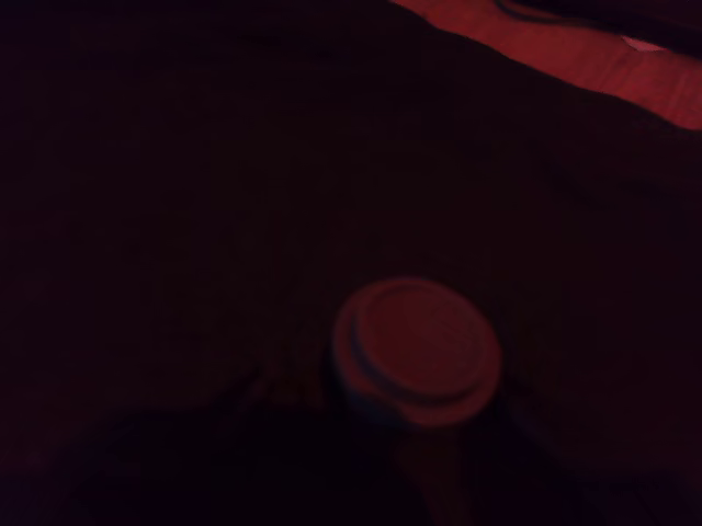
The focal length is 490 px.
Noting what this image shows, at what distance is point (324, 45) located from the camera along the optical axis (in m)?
0.229

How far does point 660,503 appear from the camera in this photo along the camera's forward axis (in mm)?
122

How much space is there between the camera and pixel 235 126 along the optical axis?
0.625 ft

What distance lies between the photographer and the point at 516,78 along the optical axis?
0.773 ft

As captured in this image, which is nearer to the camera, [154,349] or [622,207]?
[154,349]

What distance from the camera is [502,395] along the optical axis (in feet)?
0.444

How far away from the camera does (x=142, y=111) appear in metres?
0.189

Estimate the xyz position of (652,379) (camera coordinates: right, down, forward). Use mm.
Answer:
(86, 32, 143)

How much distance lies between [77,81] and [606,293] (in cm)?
21.0

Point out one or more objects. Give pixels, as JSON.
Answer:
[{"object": "coffee cup", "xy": [417, 352]}]

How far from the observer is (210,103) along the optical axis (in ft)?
0.645

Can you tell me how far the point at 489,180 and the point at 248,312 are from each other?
0.106 meters

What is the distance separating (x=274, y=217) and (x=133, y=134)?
0.065 metres

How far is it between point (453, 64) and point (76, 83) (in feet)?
0.536

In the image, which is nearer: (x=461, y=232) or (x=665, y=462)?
(x=665, y=462)

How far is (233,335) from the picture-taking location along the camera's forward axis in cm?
13.8

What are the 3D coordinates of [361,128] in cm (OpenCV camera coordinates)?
(0.3, -5.6, 19.9)

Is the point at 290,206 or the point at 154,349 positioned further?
the point at 290,206
